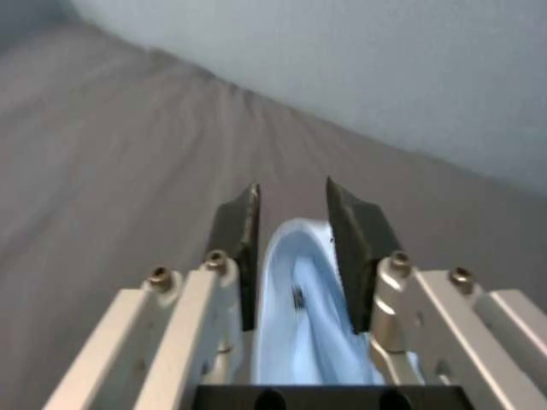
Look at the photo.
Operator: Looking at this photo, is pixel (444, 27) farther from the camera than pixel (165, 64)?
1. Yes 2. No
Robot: 2
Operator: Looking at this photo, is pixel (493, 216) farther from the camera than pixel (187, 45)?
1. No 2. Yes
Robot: 1
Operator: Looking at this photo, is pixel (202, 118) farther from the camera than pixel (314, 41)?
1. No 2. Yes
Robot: 2
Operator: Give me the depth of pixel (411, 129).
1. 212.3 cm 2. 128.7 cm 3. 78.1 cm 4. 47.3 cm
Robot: 4
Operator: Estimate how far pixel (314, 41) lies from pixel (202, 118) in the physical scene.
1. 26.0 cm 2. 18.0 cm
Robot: 1
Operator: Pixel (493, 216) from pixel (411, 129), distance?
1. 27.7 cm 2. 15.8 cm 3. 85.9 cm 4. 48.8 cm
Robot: 2
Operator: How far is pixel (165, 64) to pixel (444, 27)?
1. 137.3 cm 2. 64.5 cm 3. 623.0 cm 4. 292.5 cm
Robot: 2
